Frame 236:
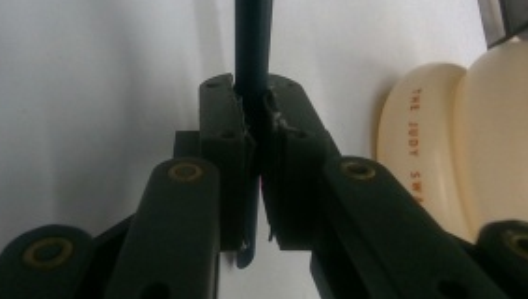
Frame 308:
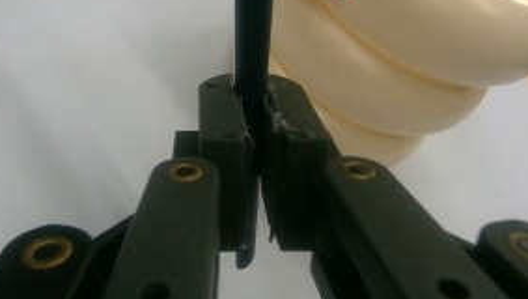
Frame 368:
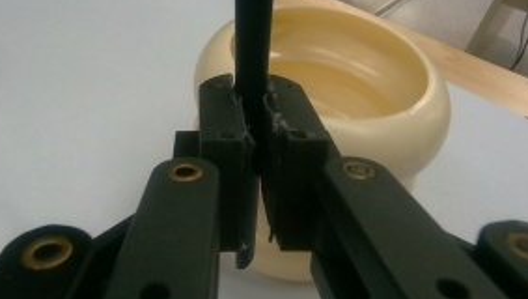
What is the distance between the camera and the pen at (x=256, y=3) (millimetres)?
approximately 75 millimeters

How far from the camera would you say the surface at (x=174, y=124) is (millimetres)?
approximately 265 millimeters

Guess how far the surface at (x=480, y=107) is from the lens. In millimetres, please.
approximately 326 millimeters

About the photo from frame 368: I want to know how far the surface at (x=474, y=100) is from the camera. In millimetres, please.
approximately 332 millimeters

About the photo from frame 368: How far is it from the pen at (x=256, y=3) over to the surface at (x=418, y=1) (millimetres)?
approximately 2321 millimeters

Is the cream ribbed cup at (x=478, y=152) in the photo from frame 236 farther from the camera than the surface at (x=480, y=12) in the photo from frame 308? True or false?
true

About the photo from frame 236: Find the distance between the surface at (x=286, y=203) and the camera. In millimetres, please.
approximately 71 millimeters

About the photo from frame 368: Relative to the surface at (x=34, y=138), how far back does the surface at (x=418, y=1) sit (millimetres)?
approximately 1893 millimeters

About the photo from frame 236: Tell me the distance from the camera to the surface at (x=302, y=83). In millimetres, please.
approximately 155 millimeters

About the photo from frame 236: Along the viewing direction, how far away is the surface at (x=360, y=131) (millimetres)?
approximately 183 millimeters

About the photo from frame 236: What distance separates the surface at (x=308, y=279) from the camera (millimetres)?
approximately 143 millimeters

